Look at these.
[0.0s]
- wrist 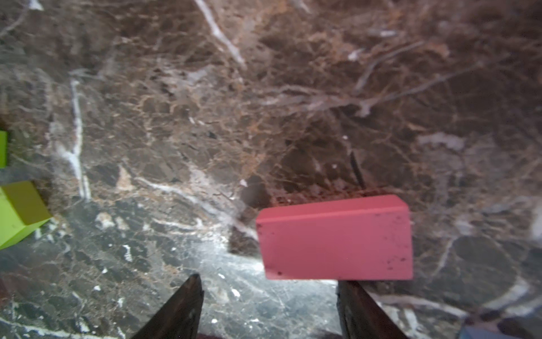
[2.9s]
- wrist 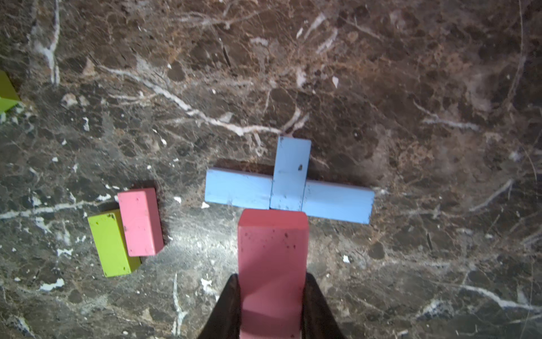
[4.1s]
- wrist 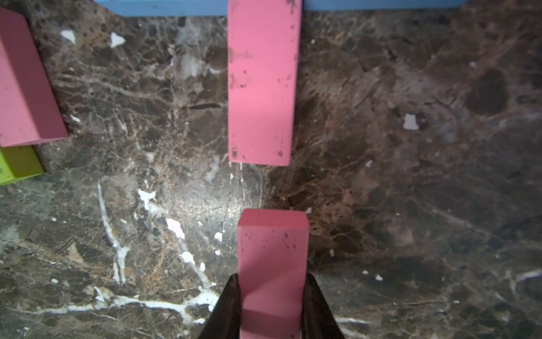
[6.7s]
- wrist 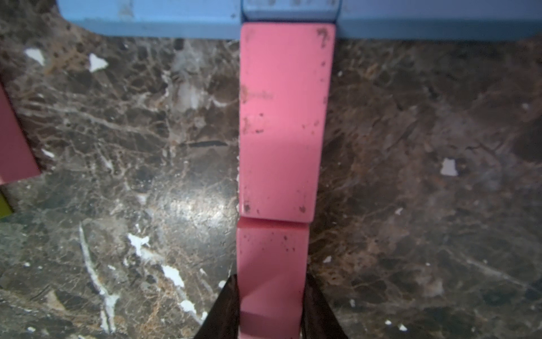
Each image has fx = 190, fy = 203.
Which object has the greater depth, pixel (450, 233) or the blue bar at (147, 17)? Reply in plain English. Of pixel (450, 233) and the blue bar at (147, 17), the camera is farther from pixel (450, 233).
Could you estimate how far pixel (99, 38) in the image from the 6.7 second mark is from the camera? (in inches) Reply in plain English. The distance between the lens and pixel (99, 38) in the image from the 6.7 second mark is 3.0 inches.
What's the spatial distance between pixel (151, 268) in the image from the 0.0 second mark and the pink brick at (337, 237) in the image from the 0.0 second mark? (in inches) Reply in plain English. The distance from pixel (151, 268) in the image from the 0.0 second mark to the pink brick at (337, 237) in the image from the 0.0 second mark is 4.8 inches.
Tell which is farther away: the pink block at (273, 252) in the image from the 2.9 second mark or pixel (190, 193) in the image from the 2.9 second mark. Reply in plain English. Of the pair the pink block at (273, 252) in the image from the 2.9 second mark and pixel (190, 193) in the image from the 2.9 second mark, the one farther out is pixel (190, 193) in the image from the 2.9 second mark.
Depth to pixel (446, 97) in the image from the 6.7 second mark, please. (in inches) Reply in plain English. Looking through the camera, pixel (446, 97) in the image from the 6.7 second mark is about 2.7 inches away.
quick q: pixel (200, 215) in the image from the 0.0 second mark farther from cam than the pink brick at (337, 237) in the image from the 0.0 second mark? yes
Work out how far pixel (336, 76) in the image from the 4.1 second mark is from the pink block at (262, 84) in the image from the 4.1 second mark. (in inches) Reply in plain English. Pixel (336, 76) in the image from the 4.1 second mark and the pink block at (262, 84) in the image from the 4.1 second mark sit about 1.4 inches from each other.
